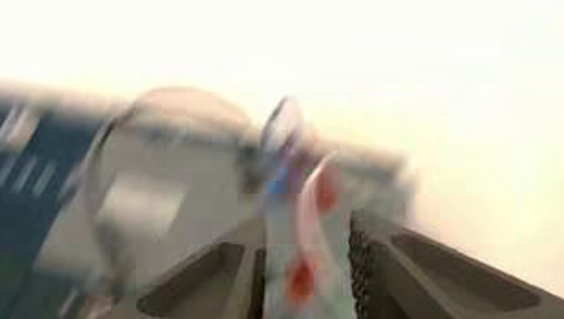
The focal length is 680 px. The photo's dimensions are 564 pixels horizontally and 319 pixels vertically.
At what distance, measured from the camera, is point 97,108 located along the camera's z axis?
0.562 m

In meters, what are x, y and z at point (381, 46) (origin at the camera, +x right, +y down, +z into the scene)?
(0.083, -0.095, 0.565)

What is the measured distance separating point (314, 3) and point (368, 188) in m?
0.243

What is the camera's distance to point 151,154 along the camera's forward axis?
1.443ft

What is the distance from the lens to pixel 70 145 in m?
0.452

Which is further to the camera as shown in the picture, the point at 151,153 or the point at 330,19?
the point at 330,19

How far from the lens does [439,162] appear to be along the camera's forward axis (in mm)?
503

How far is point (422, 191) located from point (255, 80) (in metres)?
0.166

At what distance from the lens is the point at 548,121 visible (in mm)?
507

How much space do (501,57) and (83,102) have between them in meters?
0.349

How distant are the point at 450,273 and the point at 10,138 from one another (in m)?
0.408

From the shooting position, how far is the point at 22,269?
411 mm

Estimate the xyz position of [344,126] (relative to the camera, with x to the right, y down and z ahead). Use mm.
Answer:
(49, -27, 532)

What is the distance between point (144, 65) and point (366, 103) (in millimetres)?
193

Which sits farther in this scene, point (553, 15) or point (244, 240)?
point (553, 15)

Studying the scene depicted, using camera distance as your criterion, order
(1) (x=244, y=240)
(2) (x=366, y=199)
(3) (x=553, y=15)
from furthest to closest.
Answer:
(3) (x=553, y=15), (2) (x=366, y=199), (1) (x=244, y=240)

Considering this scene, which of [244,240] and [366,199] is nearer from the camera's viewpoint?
[244,240]

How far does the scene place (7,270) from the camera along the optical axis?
41.2 cm

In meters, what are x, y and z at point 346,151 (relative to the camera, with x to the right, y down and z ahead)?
(0.049, -0.007, 0.520)

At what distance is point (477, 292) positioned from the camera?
98 millimetres

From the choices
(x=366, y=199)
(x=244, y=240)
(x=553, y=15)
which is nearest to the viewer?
(x=244, y=240)

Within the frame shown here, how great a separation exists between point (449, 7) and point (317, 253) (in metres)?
0.290

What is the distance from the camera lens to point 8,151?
45.5 centimetres
